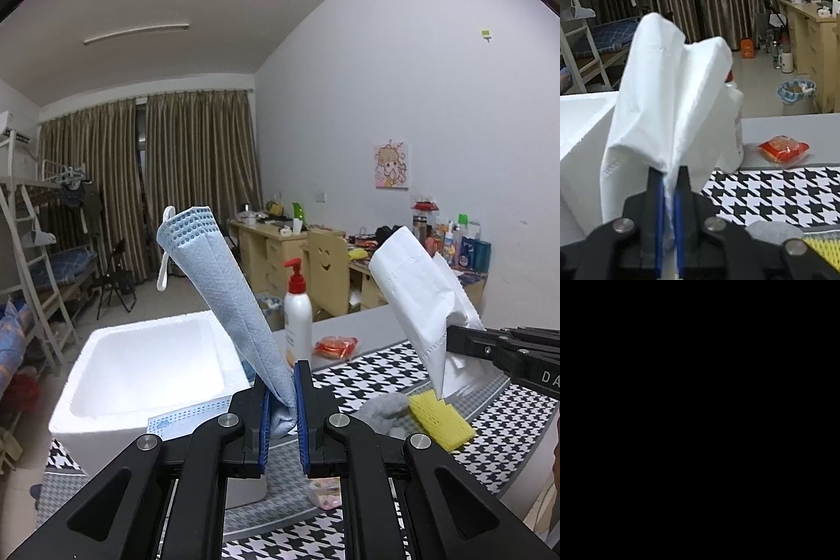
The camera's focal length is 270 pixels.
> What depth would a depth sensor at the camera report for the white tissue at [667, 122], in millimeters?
110 mm.
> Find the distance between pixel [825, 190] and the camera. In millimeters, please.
354 mm.
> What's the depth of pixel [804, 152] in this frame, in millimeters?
435 mm.
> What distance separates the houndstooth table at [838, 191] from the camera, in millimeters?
346 mm.
